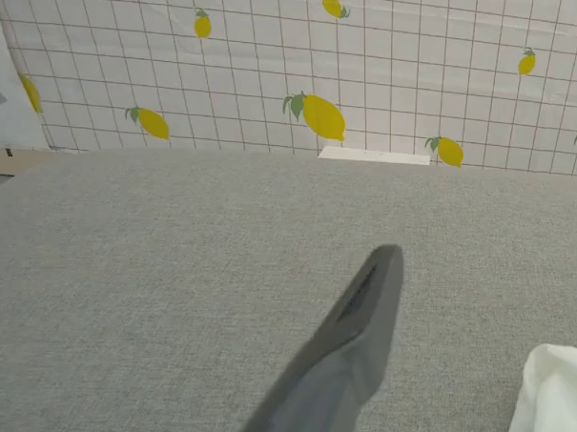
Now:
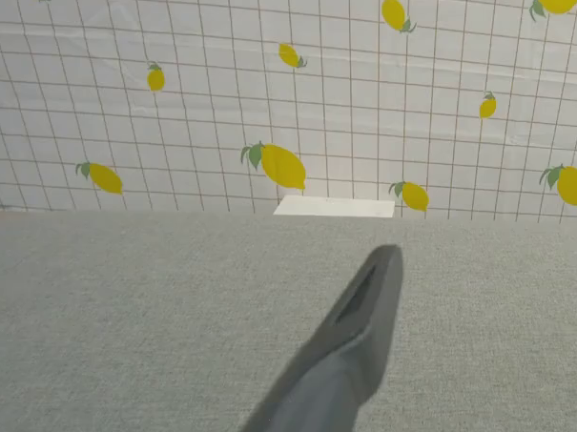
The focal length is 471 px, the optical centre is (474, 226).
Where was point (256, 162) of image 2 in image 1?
[297, 112]
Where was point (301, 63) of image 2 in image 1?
[344, 13]
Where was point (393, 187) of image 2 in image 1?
[429, 142]
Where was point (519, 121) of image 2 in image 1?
[557, 79]
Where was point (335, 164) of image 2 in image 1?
[373, 117]
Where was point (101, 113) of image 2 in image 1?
[149, 58]
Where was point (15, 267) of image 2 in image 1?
[97, 196]
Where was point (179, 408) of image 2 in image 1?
[264, 322]
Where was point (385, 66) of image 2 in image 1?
[427, 18]
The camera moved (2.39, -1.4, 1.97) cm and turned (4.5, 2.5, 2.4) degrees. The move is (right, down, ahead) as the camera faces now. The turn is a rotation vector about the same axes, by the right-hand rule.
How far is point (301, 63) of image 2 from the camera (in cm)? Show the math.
Match in image 1: (344, 13)
Lens distortion: small
With the camera's turn undone = (344, 13) rotated by (-4.5, -2.5, -2.4) degrees = (318, 60)
Shift in x = 318 - 301 = 17 px
Pixels from centre = 318 - 474 = -156 px
Depth = (focal length * move right - pixels from centre * move ahead) / shift = (471 * 2.39 - (-156) * 1.97) / 17 = (1125.69 - (-307.32)) / 17 = 1433.01 / 17 = 84.3 cm
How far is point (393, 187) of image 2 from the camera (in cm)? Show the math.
Match in image 1: (429, 142)
Lens distortion: small
With the camera's turn undone = (429, 142) rotated by (-4.5, -2.5, -2.4) degrees = (406, 182)
Shift in x = 406 - 393 = 13 px
Pixels from centre = 406 - 474 = -68 px
Depth = (focal length * move right - pixels from centre * move ahead) / shift = (471 * 2.39 - (-68) * 1.97) / 13 = (1125.69 - (-133.96)) / 13 = 1259.65 / 13 = 96.9 cm
